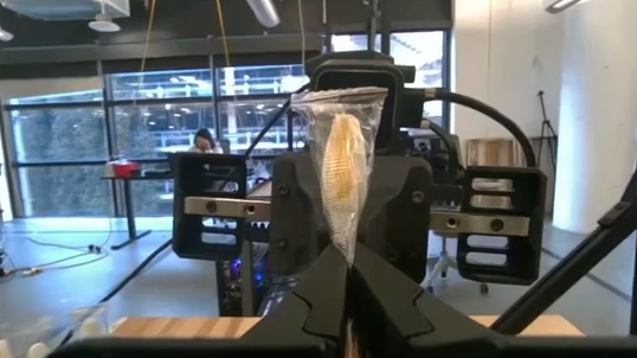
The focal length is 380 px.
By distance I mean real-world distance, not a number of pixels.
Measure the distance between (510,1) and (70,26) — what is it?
4862 millimetres

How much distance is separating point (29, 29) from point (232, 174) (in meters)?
5.639

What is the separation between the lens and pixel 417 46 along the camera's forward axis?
4.198m

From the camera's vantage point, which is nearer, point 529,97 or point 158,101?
point 529,97

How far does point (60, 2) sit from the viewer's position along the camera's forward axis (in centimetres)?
388.2

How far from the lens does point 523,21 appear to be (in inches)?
158.05

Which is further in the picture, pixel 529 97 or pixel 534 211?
pixel 529 97

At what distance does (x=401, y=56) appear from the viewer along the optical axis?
13.837 feet

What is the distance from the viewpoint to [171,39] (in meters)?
4.367

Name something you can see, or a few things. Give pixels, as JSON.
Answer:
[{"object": "clear wrapper", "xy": [343, 152]}]

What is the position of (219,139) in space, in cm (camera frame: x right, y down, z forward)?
(-115.4, -45.9, 447.0)

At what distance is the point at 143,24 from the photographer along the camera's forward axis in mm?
4358

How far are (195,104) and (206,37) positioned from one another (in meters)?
0.763

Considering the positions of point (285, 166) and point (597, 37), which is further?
point (597, 37)

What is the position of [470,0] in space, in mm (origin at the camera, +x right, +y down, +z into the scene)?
(1581, -1852, 4045)

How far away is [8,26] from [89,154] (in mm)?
1708

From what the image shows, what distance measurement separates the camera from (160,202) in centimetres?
439.7

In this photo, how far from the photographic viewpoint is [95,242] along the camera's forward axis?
3.985 metres
